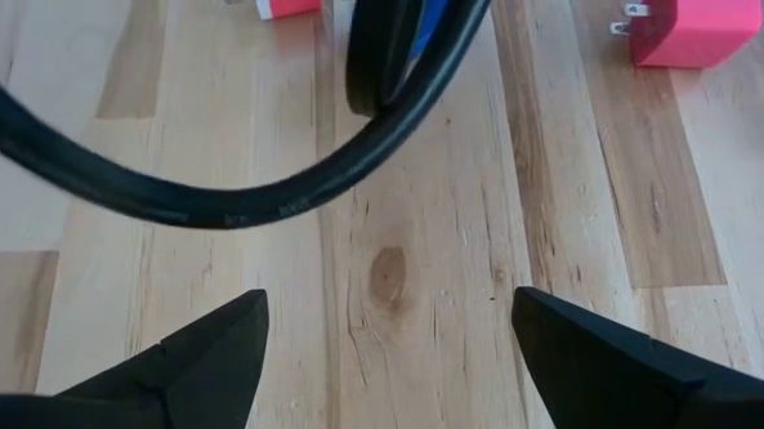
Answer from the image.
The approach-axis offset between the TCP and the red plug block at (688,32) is 11.8 cm.
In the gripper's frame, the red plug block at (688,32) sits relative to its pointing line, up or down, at 7.6 cm up.
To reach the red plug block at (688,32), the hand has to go right.
